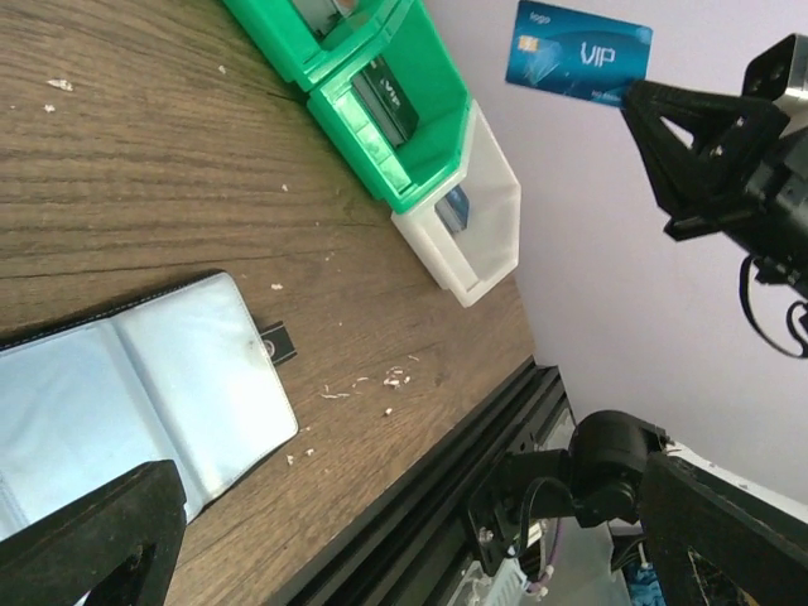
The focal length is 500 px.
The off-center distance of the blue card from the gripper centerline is 0.10 m right.
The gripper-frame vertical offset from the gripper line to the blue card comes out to 0.08 m up.
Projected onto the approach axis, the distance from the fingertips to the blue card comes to 0.26 m.
